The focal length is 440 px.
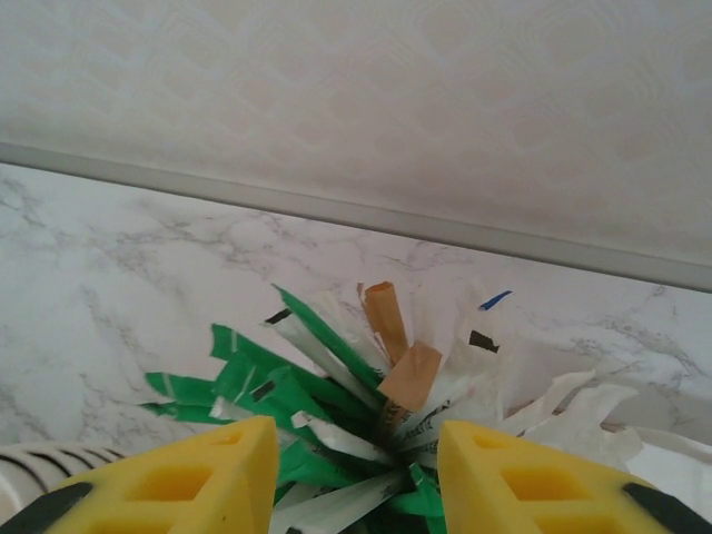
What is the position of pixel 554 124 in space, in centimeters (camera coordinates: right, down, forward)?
(12.5, -9.2, 27.5)

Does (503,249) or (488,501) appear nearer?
(488,501)

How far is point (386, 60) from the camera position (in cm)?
26.1

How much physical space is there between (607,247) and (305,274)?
267mm

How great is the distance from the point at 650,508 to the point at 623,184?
30.9cm

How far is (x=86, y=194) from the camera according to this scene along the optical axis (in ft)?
1.458

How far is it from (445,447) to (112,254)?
0.414 meters

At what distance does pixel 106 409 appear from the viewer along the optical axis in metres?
0.357

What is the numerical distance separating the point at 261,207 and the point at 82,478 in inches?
14.71

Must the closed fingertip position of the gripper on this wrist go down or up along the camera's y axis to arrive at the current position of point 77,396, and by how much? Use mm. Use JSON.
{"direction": "down", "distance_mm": 70}

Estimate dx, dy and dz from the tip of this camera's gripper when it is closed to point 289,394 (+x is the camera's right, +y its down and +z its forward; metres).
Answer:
(-0.021, 0.004, 0.046)

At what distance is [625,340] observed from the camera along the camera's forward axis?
0.346 meters

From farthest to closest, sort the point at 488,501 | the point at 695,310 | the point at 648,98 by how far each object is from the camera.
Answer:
the point at 695,310, the point at 648,98, the point at 488,501

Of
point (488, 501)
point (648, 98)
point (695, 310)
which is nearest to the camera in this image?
point (488, 501)

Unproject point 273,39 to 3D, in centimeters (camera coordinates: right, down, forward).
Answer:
(-5.1, -14.1, 26.6)

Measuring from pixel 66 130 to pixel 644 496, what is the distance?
0.526 m

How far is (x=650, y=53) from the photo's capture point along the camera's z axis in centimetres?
21.9

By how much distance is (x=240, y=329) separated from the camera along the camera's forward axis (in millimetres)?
374

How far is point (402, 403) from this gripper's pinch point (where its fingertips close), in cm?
4.5

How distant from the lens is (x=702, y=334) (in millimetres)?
343

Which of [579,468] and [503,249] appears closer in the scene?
[579,468]

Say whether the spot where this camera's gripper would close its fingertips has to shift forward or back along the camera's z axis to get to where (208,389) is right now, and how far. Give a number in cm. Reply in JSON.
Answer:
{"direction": "forward", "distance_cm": 5.2}

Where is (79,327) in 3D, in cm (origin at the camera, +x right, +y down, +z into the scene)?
(-24.6, 5.1, 38.7)

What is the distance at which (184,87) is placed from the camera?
0.328 meters

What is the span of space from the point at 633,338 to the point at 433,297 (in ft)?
0.526

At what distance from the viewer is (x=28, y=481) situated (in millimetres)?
160

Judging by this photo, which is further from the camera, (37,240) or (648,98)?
(37,240)
